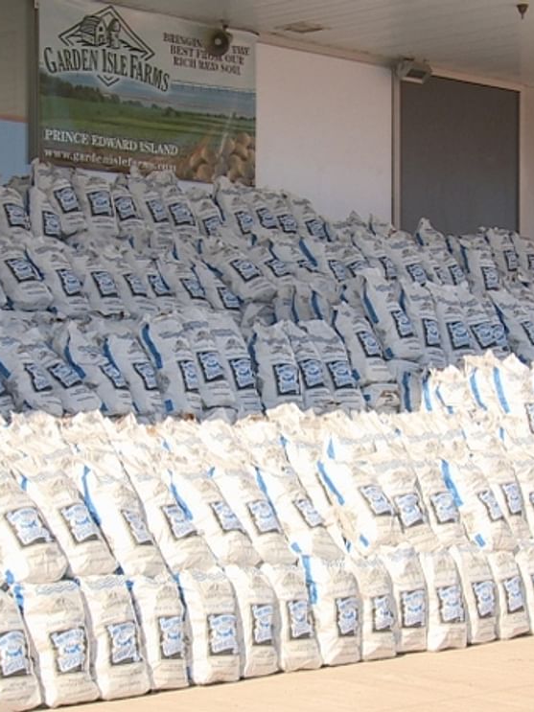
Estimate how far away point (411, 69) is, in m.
13.914
